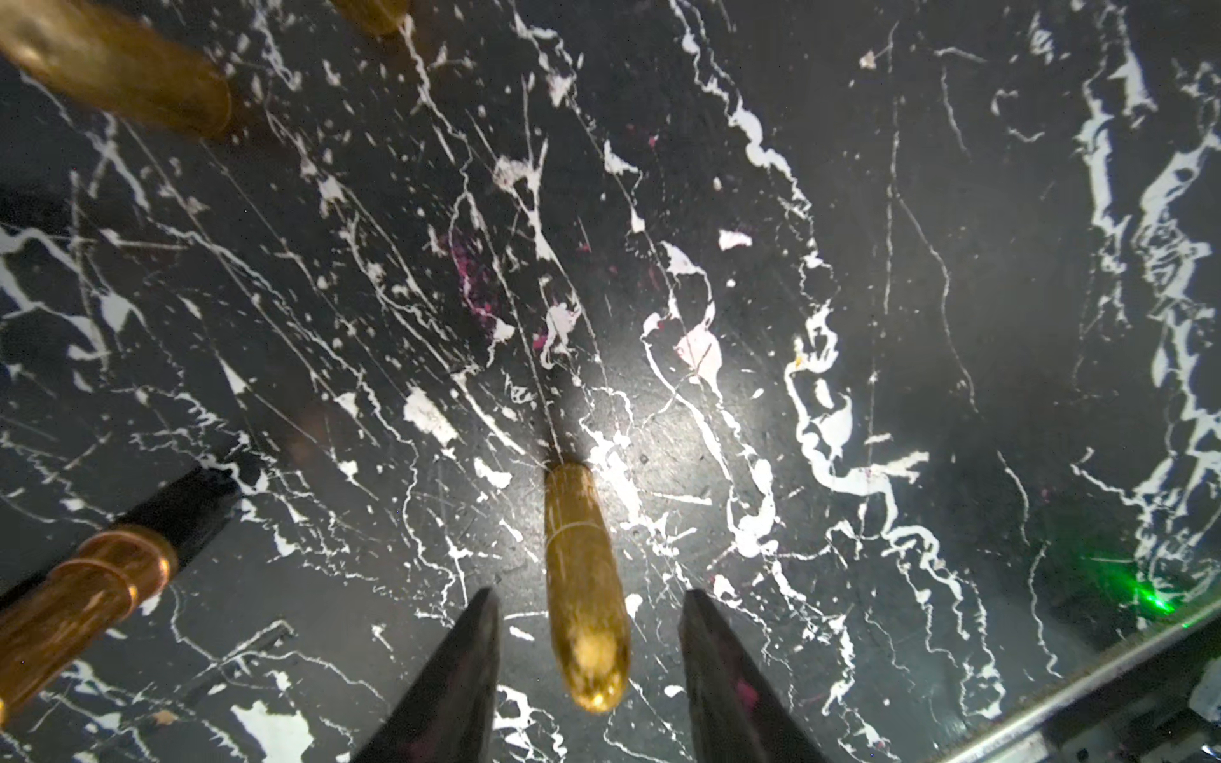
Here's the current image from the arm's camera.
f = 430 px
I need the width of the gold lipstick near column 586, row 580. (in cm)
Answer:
1.8 centimeters
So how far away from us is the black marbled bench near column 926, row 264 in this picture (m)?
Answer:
0.144 meters
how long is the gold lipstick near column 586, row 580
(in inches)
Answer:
2.8 inches
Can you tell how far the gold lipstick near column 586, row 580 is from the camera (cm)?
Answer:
10.0 centimeters
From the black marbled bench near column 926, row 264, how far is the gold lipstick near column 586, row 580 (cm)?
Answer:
14.6 centimeters
